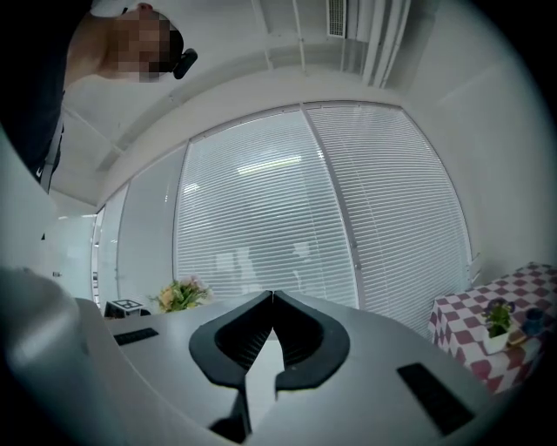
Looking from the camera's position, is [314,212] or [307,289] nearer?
[307,289]

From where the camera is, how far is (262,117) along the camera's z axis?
88.4 cm

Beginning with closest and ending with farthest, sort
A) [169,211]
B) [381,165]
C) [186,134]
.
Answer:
[381,165]
[169,211]
[186,134]

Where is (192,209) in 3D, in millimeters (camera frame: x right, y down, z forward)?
(-563, -103, 781)

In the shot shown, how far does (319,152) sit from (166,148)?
1451 mm

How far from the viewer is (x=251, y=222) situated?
0.697 metres

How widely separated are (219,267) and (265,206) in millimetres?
415

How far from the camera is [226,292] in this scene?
632 millimetres

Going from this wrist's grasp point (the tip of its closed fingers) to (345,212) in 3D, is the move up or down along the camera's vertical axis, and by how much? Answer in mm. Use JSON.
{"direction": "up", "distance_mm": 119}

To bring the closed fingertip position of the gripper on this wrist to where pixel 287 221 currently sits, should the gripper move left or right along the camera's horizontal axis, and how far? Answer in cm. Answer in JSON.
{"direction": "right", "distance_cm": 5.6}

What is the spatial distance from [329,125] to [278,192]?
24.56 inches

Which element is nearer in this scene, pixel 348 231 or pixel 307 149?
pixel 348 231

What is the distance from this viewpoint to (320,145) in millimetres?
737

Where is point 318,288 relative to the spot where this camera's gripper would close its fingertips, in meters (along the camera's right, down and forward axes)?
(0.197, 0.249, 0.470)

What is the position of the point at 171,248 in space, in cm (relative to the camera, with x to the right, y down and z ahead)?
(-71.3, 15.9, 74.0)

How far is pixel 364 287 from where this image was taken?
1.759 ft

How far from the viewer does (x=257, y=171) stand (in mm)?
765

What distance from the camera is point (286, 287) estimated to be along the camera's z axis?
23.57 inches

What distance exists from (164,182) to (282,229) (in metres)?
1.101

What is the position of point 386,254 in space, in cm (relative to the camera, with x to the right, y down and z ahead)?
(55.2, 15.1, 55.0)

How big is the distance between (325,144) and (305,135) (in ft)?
0.501

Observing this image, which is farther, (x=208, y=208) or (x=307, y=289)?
(x=208, y=208)

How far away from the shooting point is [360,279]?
548mm

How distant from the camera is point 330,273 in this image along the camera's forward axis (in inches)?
22.95

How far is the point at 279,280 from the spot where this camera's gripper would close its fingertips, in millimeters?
549

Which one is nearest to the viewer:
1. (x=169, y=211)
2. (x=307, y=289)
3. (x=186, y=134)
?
(x=307, y=289)

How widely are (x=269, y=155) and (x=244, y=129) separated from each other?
38.0 cm
